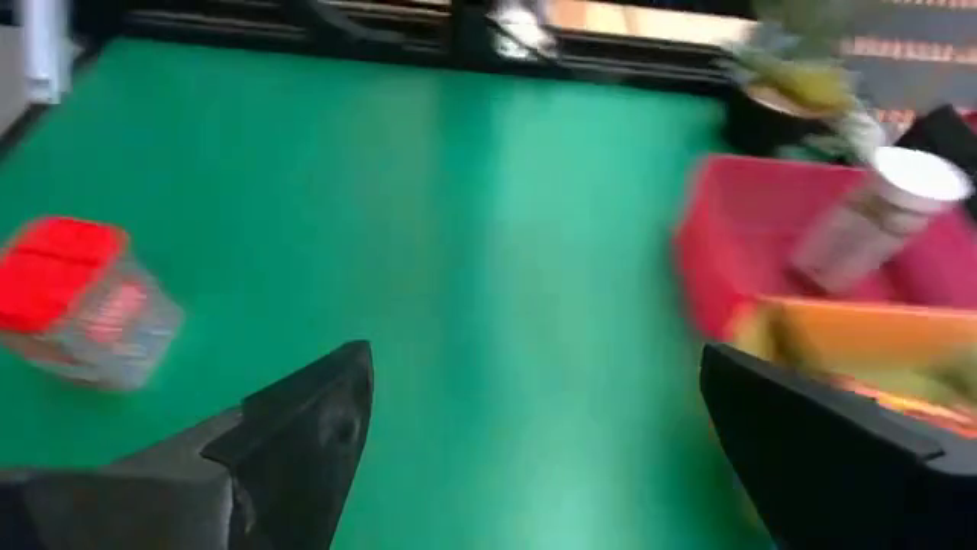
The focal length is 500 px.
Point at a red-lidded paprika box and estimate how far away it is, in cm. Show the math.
Pixel: (89, 315)
Edge pixels: (56, 372), (114, 228)
Apparent size = √((114 − 56)² + (372 − 228)²) = 155 px
Physical size ≈ 8.3 cm
Distance = focal length × physical size ÷ apparent size = 500 × 8.3 ÷ 155 = 26.8 cm
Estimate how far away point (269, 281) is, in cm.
34.4
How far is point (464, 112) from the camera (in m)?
0.463
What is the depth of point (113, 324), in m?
0.272
